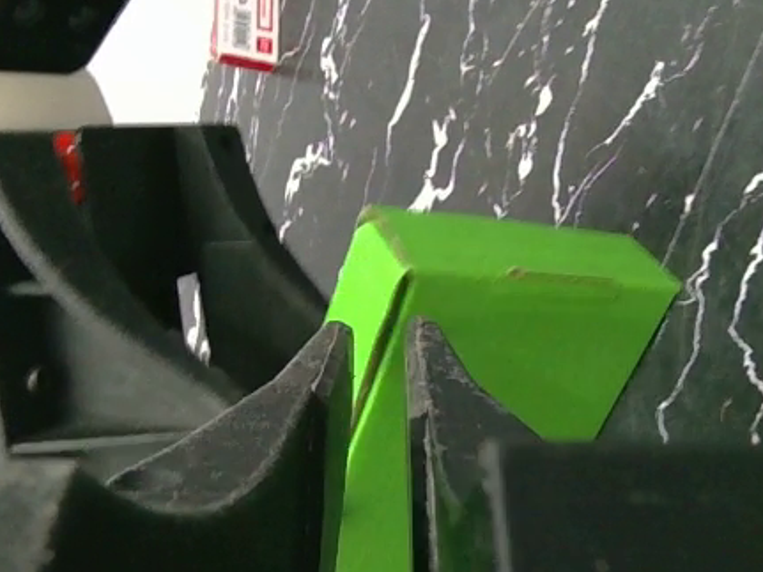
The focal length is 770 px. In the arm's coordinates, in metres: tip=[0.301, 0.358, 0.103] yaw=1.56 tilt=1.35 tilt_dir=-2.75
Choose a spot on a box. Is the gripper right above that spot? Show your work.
Box: at (245, 20)
Spot straight below the gripper: (682, 354)
Gap right in the picture ≈ -0.281 m
Gap up in the picture ≈ 0.225 m
Picture right, in the arm's axes = (cos(yaw), sin(yaw)) = (cos(1.56), sin(1.56)) = (0.011, 1.000)
Picture up, in the arm's axes = (-sin(yaw), cos(yaw)) = (-1.000, 0.011)
Move = gap right × picture right + gap up × picture up = -0.281 × (0.011, 1.000) + 0.225 × (-1.000, 0.011) = (-0.228, -0.279) m
New position = tip + move = (0.301, 0.358) + (-0.228, -0.279) = (0.073, 0.079) m
Length of the move = √((-0.228)² + (-0.279)²) = 0.360 m
Lined up (within 0.02 m)? 0.360 ≥ 0.02, so no
